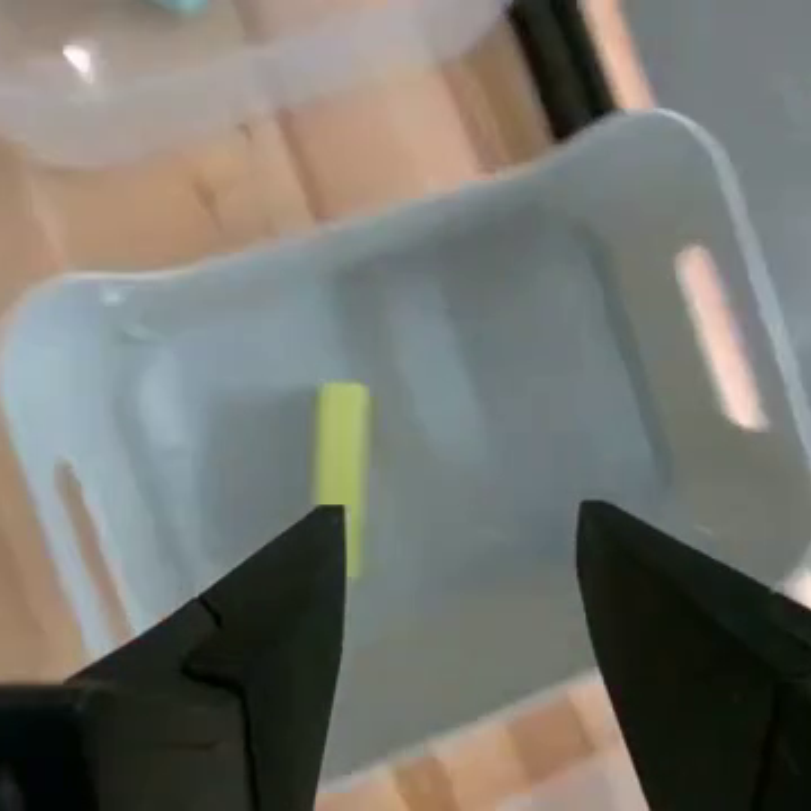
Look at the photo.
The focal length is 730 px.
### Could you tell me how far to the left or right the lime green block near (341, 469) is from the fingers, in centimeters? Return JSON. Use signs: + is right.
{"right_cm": -3.0}

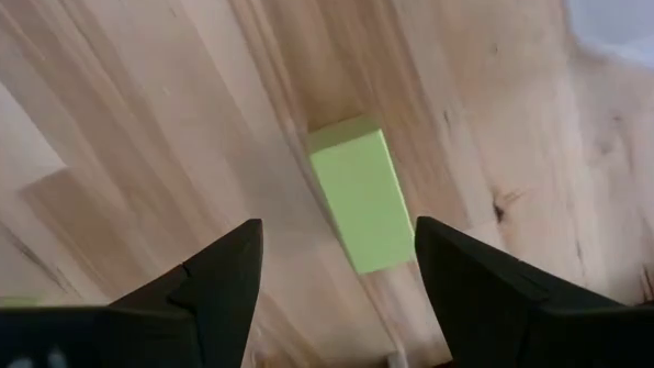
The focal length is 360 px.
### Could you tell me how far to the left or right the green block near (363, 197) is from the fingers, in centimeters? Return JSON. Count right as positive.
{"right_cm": 1.1}

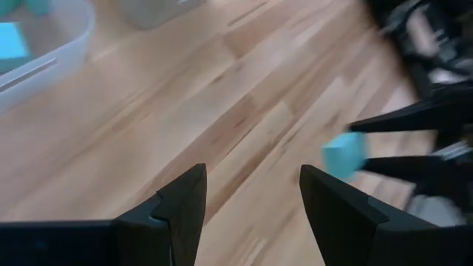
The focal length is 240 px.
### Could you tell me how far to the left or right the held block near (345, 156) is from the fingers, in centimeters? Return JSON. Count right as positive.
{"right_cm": 7.4}

